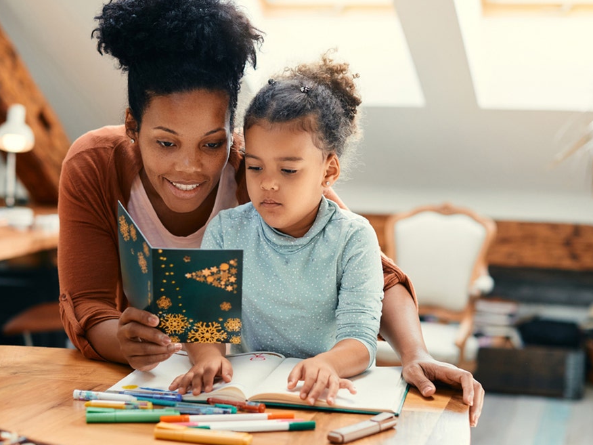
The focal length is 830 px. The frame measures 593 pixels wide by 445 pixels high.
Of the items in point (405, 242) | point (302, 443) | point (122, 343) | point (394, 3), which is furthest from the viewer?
point (405, 242)

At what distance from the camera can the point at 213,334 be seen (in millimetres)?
1180

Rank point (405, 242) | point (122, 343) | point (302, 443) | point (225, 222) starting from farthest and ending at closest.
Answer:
point (405, 242), point (225, 222), point (122, 343), point (302, 443)

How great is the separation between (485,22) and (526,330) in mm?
1470

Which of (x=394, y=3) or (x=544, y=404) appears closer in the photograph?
(x=394, y=3)

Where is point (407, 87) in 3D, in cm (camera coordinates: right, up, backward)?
(49, 60, -372)

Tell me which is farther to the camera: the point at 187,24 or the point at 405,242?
the point at 405,242

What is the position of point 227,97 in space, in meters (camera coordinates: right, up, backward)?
(-0.12, 0.21, -1.41)

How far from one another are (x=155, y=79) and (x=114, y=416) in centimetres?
58

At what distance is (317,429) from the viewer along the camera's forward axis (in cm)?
106

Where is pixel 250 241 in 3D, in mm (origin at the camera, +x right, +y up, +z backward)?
(-79, -32, -1418)

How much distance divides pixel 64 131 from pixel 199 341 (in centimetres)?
336

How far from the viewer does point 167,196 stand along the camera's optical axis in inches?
59.2

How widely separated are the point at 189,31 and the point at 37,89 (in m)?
2.78

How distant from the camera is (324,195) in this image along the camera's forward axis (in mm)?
1553

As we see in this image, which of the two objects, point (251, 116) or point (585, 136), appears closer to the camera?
point (251, 116)

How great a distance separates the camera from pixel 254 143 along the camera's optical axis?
55.1 inches

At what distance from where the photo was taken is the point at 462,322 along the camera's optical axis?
352cm

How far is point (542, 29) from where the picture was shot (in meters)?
3.61

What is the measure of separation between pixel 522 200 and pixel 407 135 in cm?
71

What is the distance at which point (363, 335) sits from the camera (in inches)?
50.8

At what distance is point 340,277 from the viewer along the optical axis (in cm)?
136

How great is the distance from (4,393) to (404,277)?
2.26ft
